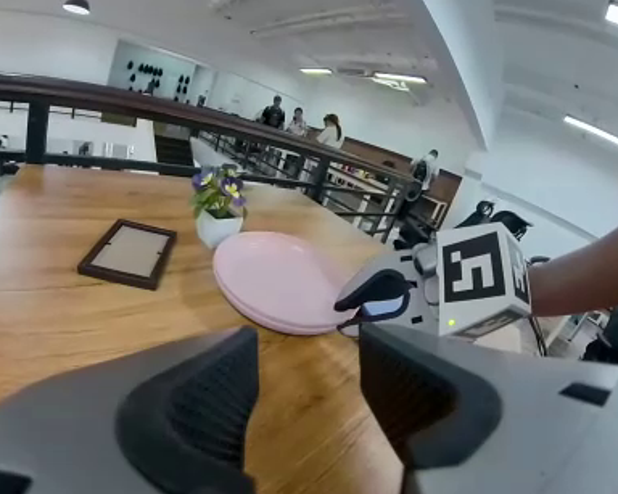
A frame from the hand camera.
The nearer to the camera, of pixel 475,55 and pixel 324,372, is pixel 324,372.
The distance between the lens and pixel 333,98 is 5.22 meters.
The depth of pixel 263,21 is 3.95 meters.
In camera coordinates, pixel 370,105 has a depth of 5.08 meters.
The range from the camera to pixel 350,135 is 5.47 meters.
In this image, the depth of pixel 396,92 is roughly 4.75 meters.
